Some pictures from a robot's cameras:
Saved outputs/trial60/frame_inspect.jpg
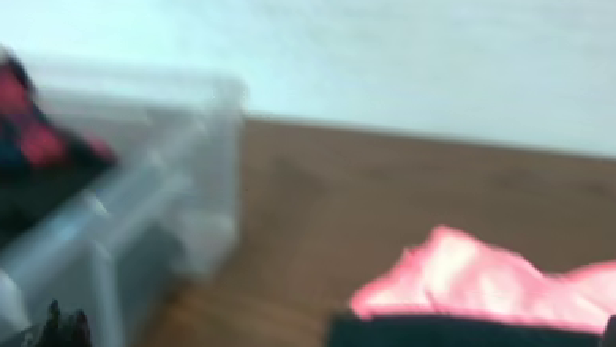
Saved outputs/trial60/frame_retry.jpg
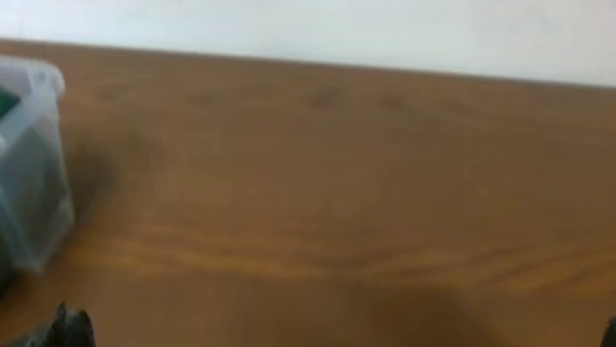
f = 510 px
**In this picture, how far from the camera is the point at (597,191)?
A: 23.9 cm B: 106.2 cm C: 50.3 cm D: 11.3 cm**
C: 50.3 cm

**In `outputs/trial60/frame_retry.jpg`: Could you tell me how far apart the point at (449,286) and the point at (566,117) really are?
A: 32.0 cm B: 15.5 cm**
A: 32.0 cm

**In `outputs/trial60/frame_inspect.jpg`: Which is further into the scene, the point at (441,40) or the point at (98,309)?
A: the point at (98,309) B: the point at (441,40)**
B: the point at (441,40)

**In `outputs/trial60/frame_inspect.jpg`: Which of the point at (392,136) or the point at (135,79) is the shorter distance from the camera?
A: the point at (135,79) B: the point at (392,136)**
B: the point at (392,136)

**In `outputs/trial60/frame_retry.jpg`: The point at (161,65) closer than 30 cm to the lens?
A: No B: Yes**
A: No

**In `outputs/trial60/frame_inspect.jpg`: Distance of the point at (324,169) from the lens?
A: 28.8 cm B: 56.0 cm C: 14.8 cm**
B: 56.0 cm

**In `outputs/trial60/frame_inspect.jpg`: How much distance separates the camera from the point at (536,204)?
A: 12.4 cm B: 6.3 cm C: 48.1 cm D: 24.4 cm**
C: 48.1 cm

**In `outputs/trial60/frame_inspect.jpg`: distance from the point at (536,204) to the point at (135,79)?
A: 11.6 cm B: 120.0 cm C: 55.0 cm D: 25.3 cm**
C: 55.0 cm

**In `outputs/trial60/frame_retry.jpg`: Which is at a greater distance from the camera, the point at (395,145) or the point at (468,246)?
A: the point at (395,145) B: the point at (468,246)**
A: the point at (395,145)

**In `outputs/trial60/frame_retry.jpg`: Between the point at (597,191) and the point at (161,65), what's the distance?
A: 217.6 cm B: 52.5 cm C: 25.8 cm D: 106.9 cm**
B: 52.5 cm

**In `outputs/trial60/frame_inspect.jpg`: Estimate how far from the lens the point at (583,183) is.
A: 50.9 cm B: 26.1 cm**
A: 50.9 cm

